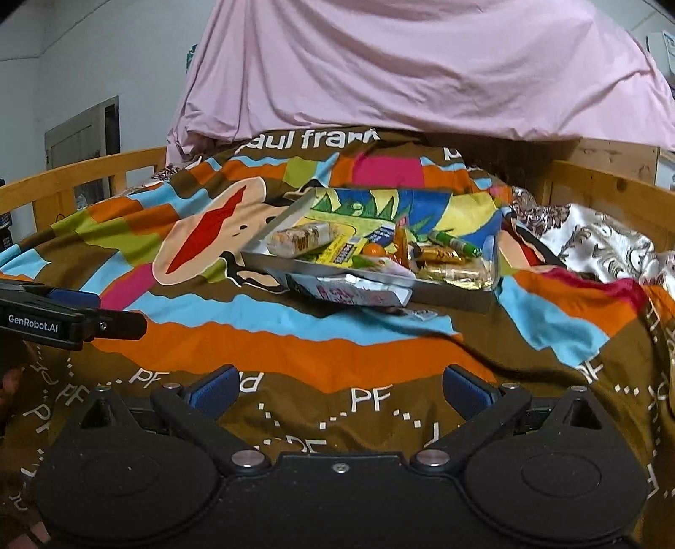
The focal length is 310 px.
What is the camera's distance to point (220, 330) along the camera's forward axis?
0.935 ft

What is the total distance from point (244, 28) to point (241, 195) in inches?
30.44

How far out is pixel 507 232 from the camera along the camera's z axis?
1.405 ft

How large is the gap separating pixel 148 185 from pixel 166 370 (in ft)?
1.96

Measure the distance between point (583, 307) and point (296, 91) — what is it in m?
0.87

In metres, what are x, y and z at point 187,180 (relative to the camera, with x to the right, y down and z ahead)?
(-0.318, -0.231, 0.570)

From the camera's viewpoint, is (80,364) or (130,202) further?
(130,202)

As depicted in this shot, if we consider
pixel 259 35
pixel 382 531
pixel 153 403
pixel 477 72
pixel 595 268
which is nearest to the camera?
pixel 382 531

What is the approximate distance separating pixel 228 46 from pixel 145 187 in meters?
0.61

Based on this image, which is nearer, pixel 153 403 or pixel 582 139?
pixel 153 403

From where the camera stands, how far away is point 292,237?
0.39 meters

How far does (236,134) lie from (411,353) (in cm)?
89.5

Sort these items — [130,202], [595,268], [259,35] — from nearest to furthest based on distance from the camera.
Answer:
[595,268] < [130,202] < [259,35]

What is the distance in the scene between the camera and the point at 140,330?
0.564ft

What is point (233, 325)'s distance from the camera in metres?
0.30

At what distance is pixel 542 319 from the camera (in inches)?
9.49

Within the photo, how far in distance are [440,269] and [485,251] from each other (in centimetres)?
11.8

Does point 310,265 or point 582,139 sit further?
point 582,139

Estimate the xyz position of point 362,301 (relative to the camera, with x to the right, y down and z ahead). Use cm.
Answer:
(2.1, 1.0, 31.2)

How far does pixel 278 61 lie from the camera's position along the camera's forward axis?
2.527ft

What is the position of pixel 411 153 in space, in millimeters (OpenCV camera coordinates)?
(152, -299, 626)

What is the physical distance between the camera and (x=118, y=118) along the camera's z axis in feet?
3.57

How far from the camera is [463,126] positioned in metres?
0.61
